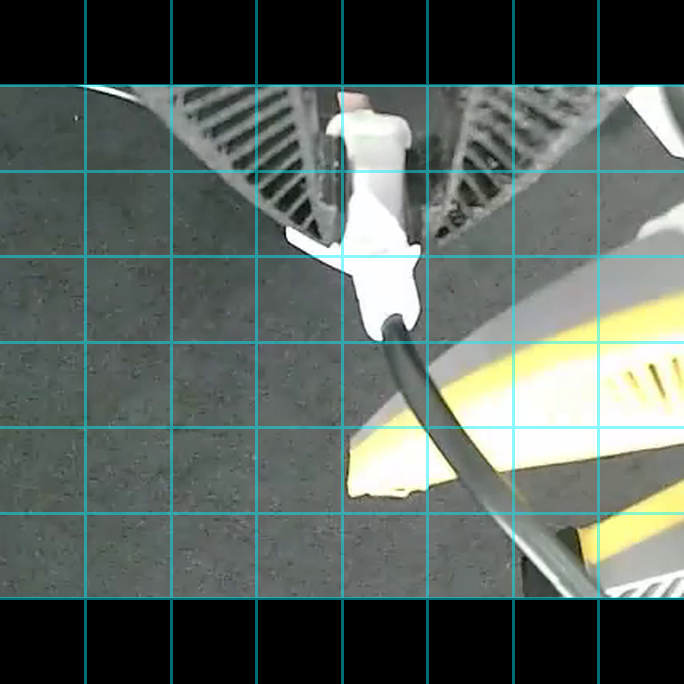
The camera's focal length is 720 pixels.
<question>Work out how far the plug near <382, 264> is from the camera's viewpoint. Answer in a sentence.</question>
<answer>It's roughly 12.3 centimeters from the lens.</answer>
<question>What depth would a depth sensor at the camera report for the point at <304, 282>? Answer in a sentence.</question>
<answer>The point at <304, 282> sits about 29.2 centimeters away.</answer>
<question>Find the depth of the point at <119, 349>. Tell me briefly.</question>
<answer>29.5 centimeters, roughly.</answer>
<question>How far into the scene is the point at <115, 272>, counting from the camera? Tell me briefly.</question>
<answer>28.4 centimeters from the camera.</answer>
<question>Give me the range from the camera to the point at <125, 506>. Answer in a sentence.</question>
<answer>I'd estimate 32.2 centimeters.</answer>
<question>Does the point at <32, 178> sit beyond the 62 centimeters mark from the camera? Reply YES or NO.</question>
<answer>NO</answer>
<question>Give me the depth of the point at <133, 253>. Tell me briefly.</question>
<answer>Looks like 28.2 centimeters.</answer>
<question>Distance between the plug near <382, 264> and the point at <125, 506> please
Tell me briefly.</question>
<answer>About 24.0 centimeters.</answer>
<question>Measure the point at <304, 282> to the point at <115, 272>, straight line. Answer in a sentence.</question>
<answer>They're about 7.4 centimeters apart.</answer>
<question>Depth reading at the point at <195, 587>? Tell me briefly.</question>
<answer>Looks like 34.1 centimeters.</answer>
